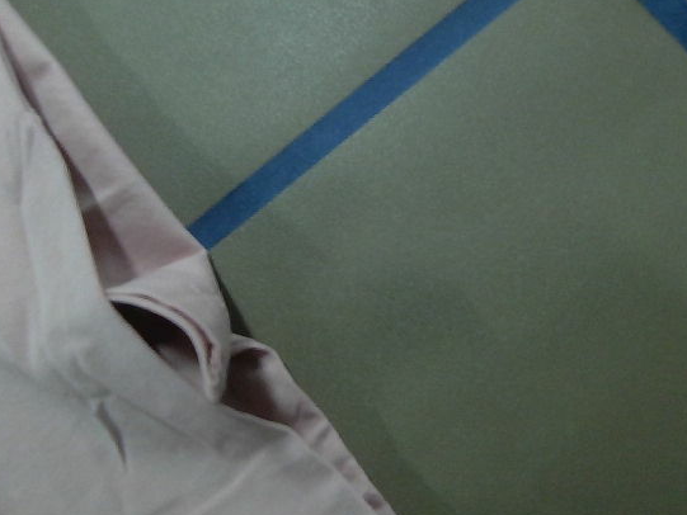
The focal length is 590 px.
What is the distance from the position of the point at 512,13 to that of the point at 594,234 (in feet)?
0.224

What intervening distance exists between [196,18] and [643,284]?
0.153 meters

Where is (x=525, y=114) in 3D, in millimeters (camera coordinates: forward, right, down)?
(165, 51, -40)

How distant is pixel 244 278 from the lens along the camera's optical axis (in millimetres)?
172

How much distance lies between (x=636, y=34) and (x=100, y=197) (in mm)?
164

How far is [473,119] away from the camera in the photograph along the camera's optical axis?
16.7 centimetres

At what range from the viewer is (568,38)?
0.166 m

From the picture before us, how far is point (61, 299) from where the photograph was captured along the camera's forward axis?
0.167 m

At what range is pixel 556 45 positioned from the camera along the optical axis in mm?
166

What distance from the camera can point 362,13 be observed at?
0.176m

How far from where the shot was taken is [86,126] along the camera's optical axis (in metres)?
0.186

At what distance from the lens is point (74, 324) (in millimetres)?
164

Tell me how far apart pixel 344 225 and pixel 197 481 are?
0.084 metres

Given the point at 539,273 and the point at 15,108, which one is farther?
the point at 15,108

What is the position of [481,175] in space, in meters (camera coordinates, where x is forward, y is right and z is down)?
(0.165, 0.039, -0.023)

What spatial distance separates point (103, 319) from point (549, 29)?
149 mm

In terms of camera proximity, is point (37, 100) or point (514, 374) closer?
point (514, 374)

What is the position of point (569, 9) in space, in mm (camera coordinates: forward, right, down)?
(166, 65, -71)

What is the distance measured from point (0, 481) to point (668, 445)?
18.8cm

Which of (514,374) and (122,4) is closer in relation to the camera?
(514,374)

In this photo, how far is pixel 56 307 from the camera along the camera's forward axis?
6.59 inches
